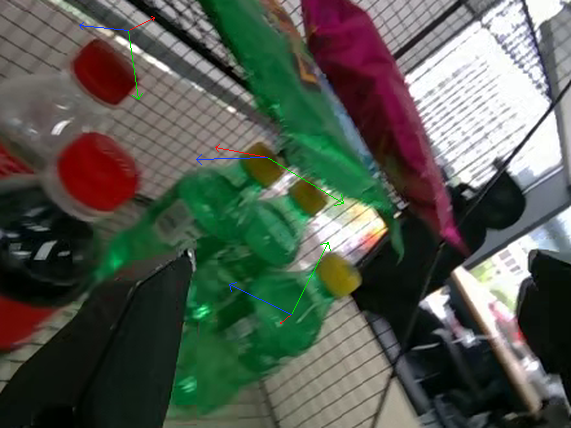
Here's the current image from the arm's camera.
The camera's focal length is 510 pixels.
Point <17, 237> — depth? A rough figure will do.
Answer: 7 inches.
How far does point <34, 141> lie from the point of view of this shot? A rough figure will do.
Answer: 10 inches.
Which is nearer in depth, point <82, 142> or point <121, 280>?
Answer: Point <121, 280>.
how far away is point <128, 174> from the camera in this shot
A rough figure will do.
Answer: 8 inches.
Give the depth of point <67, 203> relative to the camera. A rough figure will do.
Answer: 7 inches.
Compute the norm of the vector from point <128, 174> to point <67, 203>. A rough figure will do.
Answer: 1 inch.
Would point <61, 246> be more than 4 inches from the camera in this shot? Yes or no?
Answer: Yes.
